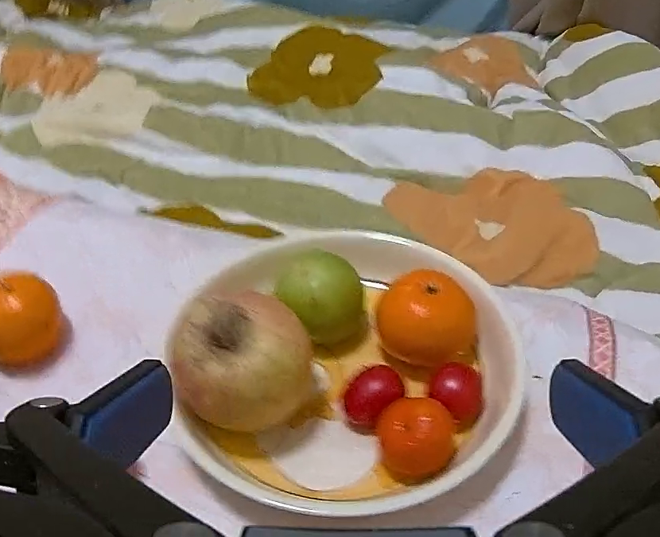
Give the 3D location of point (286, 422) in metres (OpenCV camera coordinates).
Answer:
(-0.024, 0.083, 0.313)

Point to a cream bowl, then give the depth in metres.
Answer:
(509, 373), 0.304 metres

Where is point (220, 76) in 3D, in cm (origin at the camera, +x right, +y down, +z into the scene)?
(-20.3, -34.9, 103.7)

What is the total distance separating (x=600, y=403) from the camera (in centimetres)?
10.4

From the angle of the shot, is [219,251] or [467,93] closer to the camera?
[219,251]

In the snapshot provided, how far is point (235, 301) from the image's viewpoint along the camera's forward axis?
29.0 centimetres

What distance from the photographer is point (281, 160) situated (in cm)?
84.6

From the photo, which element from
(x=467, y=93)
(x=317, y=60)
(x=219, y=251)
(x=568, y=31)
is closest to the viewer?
(x=219, y=251)

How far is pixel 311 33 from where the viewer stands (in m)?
1.069

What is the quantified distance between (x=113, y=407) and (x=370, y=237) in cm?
29.4

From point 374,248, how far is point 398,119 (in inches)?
20.75

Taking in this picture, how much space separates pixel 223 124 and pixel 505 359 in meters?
0.705

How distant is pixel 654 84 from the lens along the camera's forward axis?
2.962 ft

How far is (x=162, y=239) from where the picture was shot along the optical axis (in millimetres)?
441

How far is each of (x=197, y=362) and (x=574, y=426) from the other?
7.68 inches

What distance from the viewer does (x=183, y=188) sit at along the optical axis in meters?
0.821

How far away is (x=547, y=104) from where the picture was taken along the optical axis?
908 millimetres

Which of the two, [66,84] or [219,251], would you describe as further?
[66,84]
